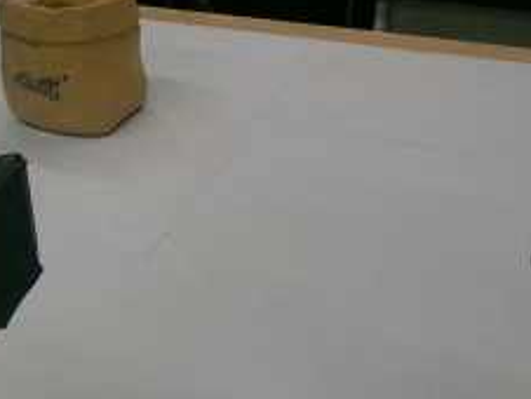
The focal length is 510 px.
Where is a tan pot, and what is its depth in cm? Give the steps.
Position in the image: (71, 34)
Edge pixels: (0, 59), (139, 53)
Size in pixels = √((139 - 0)² + (59 - 53)²) = 139 px
Actual size ≈ 7.8 cm
Distance = focal length · actual size / size in pixels = 510 · 7.8 / 139 = 28.6 cm
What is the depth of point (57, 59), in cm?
27.2
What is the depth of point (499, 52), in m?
0.460
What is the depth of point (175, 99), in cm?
34.3
